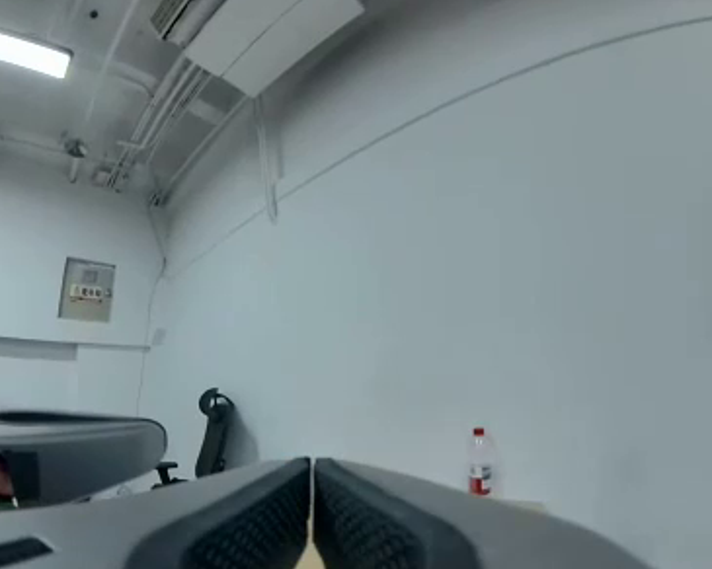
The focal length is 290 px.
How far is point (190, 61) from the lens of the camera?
1470mm

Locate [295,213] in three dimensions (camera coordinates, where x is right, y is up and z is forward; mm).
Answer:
(-300, 364, 1455)

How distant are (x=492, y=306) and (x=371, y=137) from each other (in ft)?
2.928

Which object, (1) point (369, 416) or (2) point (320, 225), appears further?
(2) point (320, 225)

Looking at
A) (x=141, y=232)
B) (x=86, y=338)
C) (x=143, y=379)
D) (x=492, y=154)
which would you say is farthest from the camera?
(x=141, y=232)

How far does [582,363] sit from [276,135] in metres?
1.949

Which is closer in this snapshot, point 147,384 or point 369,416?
point 369,416

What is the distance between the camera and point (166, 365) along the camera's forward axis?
2.048 meters

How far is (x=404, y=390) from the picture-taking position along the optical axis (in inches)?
37.86

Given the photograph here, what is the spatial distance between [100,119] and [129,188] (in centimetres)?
74.5

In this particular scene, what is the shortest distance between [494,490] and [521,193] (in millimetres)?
903

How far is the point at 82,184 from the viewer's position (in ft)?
6.441

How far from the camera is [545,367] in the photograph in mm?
745

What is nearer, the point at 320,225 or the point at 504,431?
the point at 504,431

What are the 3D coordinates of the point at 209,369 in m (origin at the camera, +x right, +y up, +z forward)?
(-0.914, -0.530, 1.653)

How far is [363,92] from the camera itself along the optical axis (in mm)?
1386

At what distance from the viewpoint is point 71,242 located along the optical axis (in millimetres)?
1818

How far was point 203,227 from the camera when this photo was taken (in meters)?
2.031

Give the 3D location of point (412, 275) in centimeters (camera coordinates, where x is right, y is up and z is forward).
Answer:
(19.9, 3.2, 103.6)

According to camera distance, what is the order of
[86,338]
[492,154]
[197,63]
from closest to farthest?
[492,154]
[197,63]
[86,338]

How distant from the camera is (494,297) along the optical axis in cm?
86.7

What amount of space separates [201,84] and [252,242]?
4.027 ft

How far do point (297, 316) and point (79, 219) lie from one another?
2329 mm
